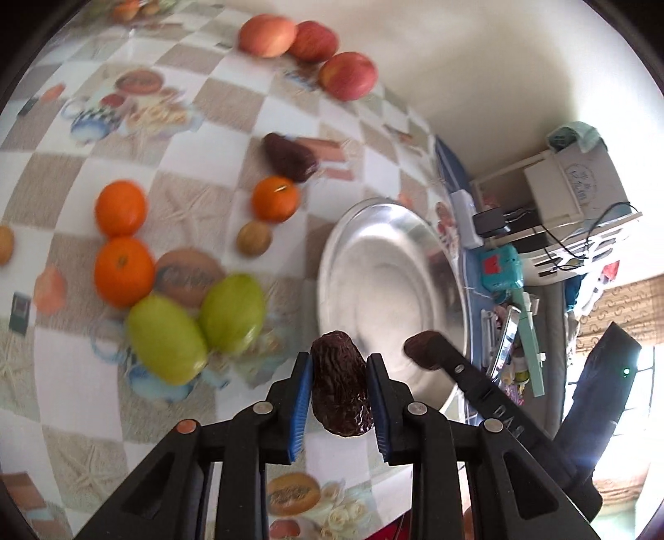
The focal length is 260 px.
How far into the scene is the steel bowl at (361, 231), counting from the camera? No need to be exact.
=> 24 cm.
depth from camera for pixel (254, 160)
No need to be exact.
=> 19 cm.
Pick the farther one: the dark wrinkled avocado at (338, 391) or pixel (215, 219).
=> Pixel (215, 219).
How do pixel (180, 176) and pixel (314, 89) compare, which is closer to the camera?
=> Pixel (180, 176).
